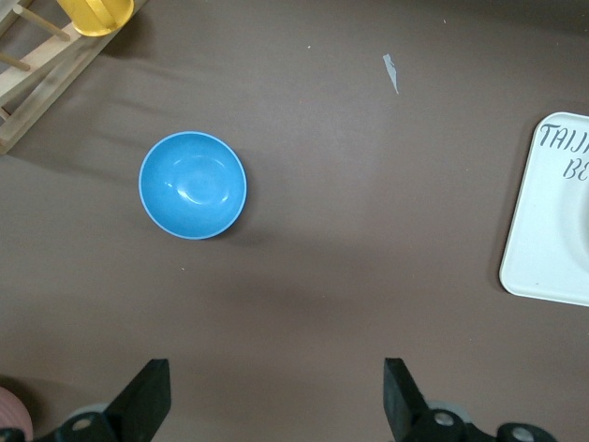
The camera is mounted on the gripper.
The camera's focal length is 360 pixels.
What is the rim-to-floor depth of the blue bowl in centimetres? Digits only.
3.7

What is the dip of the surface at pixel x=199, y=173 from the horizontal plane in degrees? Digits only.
11

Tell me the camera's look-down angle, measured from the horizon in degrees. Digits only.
83

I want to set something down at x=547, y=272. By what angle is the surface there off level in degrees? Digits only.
0

